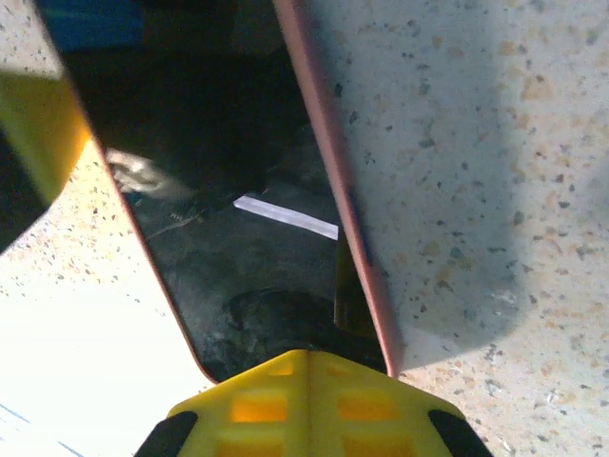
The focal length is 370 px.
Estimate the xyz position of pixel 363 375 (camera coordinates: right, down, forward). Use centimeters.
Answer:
(1.2, 2.9, 7.6)

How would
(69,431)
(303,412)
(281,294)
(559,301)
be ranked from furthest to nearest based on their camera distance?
1. (69,431)
2. (281,294)
3. (559,301)
4. (303,412)

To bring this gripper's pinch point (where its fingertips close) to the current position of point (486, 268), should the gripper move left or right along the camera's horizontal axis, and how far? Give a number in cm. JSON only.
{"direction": "right", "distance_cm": 4.2}

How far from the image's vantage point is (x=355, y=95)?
0.087 m

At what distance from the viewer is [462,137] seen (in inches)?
3.20

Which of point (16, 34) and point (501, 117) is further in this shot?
point (16, 34)

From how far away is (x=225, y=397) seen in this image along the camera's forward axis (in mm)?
69

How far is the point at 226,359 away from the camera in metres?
0.126

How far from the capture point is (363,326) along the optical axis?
0.100 metres

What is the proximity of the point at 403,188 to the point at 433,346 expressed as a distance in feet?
0.150

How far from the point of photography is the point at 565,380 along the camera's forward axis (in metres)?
0.092

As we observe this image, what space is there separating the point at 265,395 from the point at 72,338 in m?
0.155

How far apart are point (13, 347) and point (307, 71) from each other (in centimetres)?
23.6

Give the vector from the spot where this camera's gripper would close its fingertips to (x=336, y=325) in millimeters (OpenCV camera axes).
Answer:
(7, -10, 8)

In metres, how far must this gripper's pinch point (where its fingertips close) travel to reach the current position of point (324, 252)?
0.030

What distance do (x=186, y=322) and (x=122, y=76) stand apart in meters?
0.081

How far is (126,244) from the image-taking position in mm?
139

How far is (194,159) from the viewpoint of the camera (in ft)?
0.331

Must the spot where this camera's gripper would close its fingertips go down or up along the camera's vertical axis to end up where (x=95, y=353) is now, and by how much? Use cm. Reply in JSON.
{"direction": "down", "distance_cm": 2.4}

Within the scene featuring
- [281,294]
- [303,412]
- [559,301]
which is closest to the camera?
[303,412]

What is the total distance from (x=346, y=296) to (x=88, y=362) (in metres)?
0.154

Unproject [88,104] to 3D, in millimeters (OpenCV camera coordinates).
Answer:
(-64, -38, 109)

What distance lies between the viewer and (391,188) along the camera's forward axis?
0.092 m

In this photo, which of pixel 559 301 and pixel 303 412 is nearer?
pixel 303 412

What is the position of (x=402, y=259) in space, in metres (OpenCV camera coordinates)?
(0.025, 0.007, 0.098)

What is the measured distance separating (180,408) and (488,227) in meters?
0.075

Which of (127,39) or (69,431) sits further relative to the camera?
(69,431)
